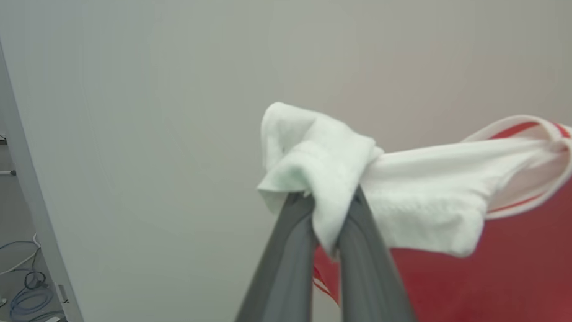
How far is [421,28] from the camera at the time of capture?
28.8 cm

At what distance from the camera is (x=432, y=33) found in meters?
0.29

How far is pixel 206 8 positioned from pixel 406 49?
21.2cm

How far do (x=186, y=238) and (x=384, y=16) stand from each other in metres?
0.37

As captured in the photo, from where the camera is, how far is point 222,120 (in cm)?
35.2

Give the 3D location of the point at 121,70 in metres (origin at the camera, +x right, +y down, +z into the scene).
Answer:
(-0.182, -0.101, 0.341)

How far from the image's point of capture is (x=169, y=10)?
1.014 ft

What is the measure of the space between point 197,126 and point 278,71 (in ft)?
0.38

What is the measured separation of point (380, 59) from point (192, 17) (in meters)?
0.20

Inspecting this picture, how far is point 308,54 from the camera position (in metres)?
0.31

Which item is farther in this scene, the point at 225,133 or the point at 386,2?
the point at 225,133

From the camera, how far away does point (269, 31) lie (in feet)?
1.00

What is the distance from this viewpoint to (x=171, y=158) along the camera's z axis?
37.7 centimetres

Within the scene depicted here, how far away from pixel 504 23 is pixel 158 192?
44.0 cm

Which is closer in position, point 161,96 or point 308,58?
point 308,58

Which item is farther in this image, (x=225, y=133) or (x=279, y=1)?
(x=225, y=133)

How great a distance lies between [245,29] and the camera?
307mm

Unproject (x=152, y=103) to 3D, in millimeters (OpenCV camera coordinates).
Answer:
(-152, -66, 352)

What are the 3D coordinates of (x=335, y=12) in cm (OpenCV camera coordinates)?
(5.0, -15.0, 29.0)

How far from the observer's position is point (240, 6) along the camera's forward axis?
0.979ft

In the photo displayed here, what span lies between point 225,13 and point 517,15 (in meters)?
0.30
